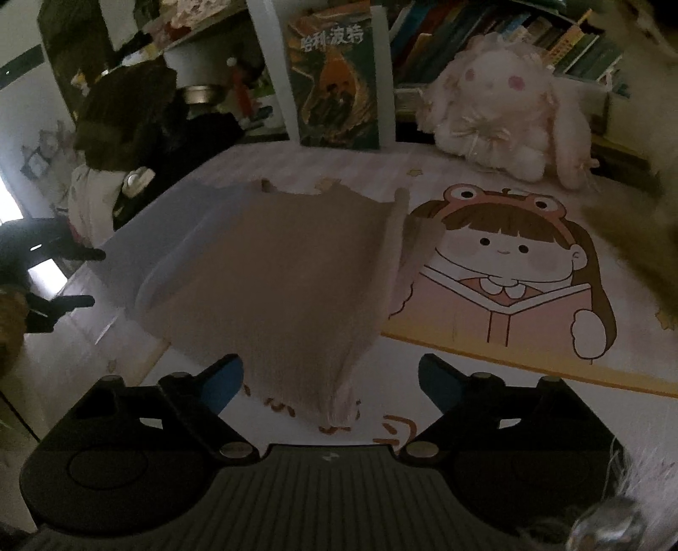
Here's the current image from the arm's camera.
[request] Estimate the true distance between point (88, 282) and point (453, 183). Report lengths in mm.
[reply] 521 mm.
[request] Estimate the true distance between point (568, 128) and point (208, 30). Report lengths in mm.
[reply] 779 mm.
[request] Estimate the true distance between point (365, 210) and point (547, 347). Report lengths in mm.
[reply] 201 mm.
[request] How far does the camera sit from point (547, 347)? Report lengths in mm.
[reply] 175 mm.
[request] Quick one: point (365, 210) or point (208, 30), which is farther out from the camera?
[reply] Point (208, 30).
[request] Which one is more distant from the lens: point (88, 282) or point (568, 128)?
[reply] Point (88, 282).
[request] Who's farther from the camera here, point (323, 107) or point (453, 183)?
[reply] Point (323, 107).
